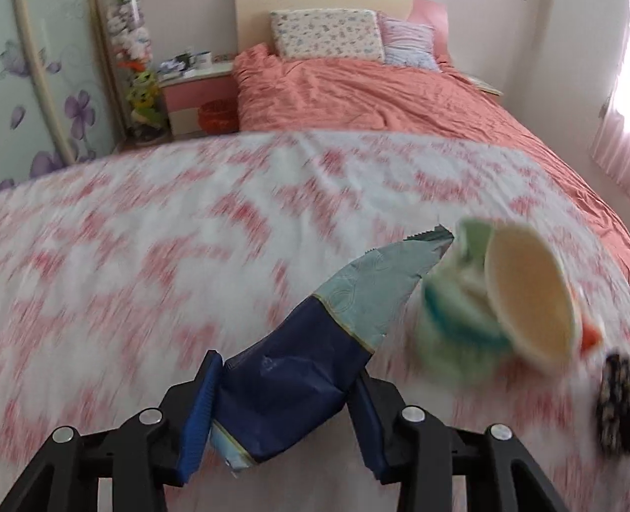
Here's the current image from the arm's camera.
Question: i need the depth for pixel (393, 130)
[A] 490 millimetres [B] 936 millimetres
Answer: B

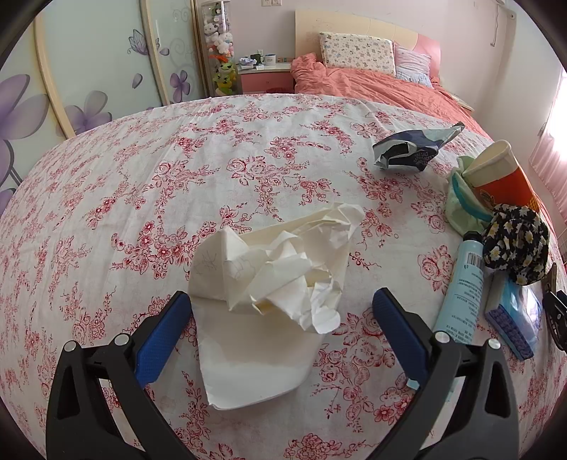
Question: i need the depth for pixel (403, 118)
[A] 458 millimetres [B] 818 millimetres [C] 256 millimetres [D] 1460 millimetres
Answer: C

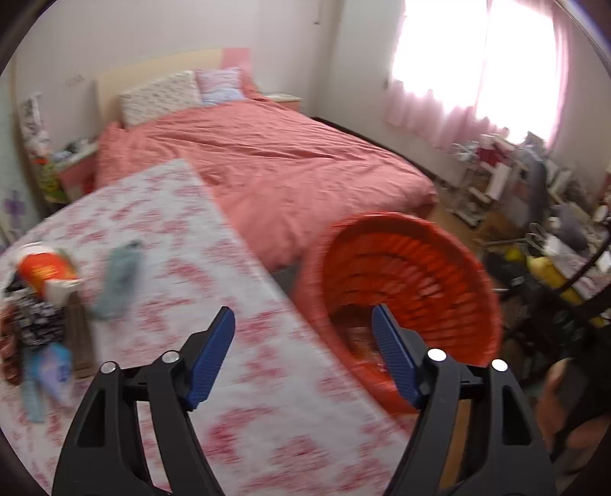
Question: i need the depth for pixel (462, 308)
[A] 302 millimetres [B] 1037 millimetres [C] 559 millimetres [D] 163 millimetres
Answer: A

